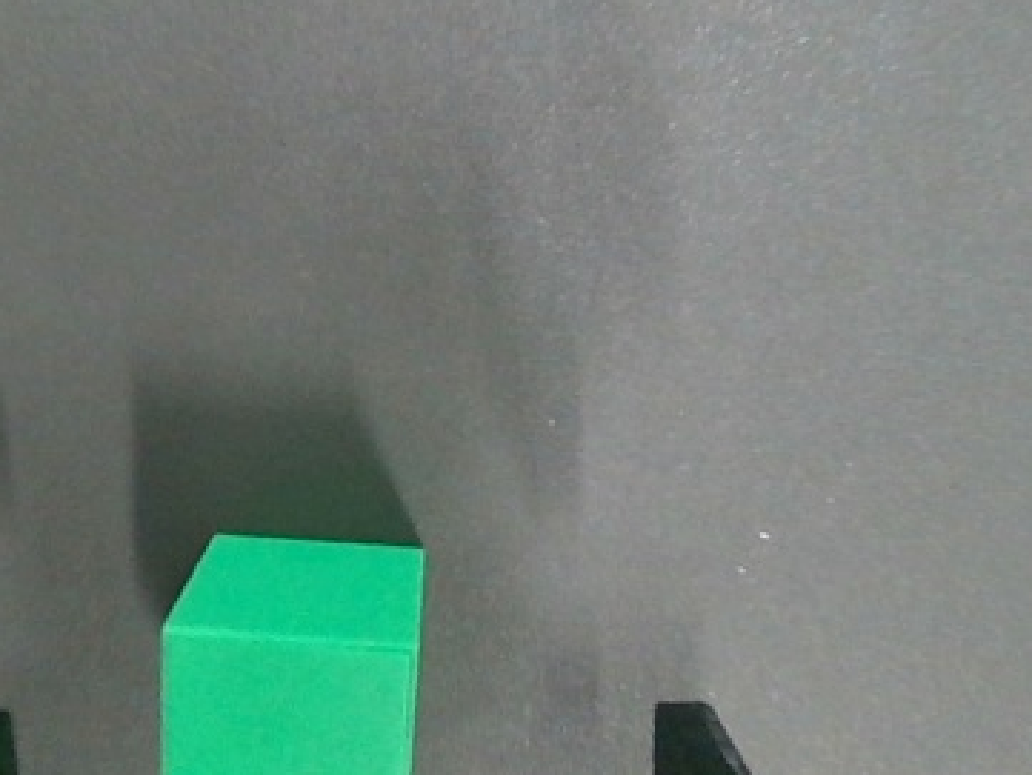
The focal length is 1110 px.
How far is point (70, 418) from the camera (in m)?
0.176
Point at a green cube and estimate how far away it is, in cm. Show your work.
Location: (293, 696)
Opposite edges: (160, 691), (417, 709)
Apparent span = sqrt((417 - 160)^2 + (709 - 691)^2) = 258 px
Actual span: about 3.5 cm
Depth = focal length * actual span / apparent span = 1110 * 3.5 / 258 = 15.1 cm
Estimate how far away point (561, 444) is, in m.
0.175
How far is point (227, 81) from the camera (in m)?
0.165
